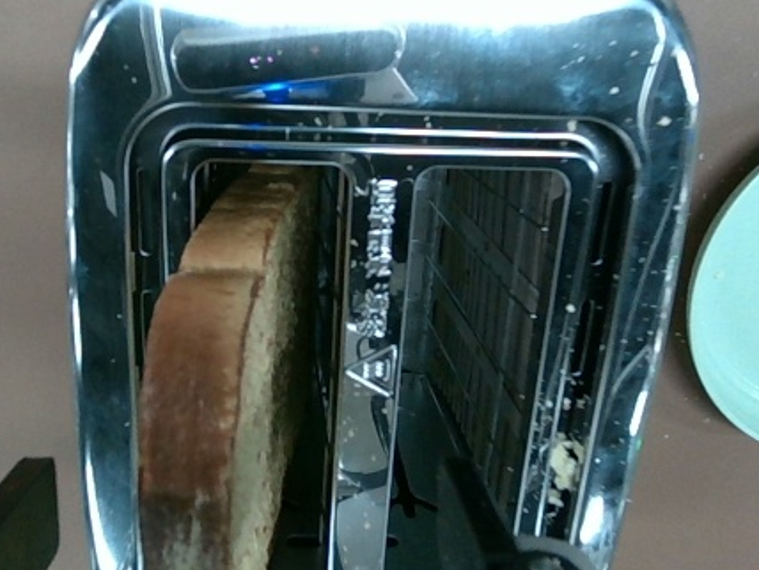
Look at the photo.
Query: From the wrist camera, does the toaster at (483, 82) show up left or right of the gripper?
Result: right
